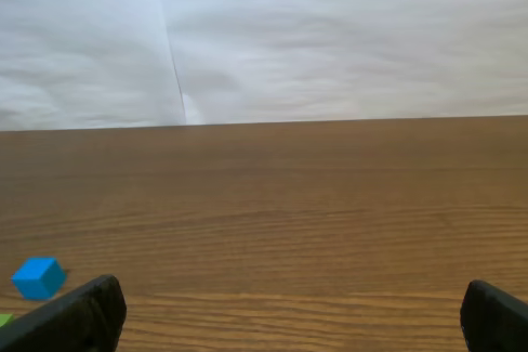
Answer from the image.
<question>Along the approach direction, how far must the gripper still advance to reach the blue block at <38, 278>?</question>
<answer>Around 158 millimeters</answer>
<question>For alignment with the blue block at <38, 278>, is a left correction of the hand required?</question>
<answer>Yep</answer>
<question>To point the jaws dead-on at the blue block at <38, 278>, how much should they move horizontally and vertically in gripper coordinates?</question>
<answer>225 millimeters left, then 142 millimeters down</answer>
